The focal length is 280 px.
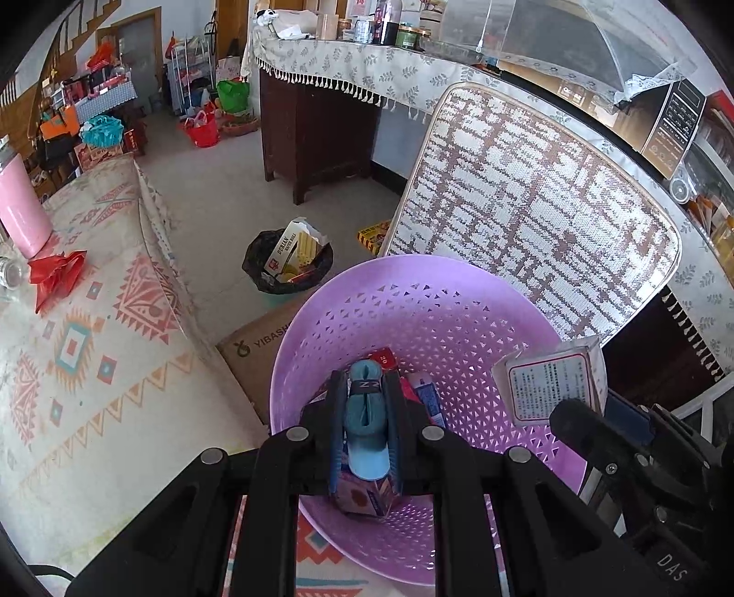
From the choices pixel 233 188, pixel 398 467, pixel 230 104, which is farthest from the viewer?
pixel 230 104

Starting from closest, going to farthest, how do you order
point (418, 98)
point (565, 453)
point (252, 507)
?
point (252, 507)
point (565, 453)
point (418, 98)

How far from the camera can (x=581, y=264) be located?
29.3cm

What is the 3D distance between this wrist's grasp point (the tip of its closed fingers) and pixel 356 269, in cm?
7.5

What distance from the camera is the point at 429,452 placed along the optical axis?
0.07 m

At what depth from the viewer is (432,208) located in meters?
0.42

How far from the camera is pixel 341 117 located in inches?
46.54

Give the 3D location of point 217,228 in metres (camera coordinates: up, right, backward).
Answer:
(0.402, -0.776, -1.290)

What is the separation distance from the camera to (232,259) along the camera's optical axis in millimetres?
1182

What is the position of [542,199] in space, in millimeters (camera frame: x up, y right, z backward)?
(138, 229, -296)

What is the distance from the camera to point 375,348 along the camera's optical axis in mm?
281

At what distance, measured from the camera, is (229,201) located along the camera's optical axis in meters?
1.42

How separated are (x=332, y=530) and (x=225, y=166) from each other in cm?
214.0

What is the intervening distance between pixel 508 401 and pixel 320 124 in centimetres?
139.8

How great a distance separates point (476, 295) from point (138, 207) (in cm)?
36.9

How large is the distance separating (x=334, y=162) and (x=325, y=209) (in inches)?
10.78

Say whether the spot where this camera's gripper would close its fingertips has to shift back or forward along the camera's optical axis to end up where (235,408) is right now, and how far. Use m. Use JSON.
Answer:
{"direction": "forward", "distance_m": 0.022}

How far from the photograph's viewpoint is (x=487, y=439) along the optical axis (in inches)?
9.36

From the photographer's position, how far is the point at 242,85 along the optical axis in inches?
72.95

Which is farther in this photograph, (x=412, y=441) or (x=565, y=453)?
(x=565, y=453)

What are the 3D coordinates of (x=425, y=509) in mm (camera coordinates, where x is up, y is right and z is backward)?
(-215, 62, -236)

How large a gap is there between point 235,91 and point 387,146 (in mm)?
1745

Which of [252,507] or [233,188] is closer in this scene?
[252,507]

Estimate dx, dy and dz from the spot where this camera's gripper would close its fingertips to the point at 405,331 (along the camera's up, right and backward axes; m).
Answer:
(0.010, 0.038, -0.135)

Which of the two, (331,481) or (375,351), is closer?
(331,481)

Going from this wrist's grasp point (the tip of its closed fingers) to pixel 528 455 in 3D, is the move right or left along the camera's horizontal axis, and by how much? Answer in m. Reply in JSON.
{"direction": "right", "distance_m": 0.046}

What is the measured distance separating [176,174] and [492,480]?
91.88 inches
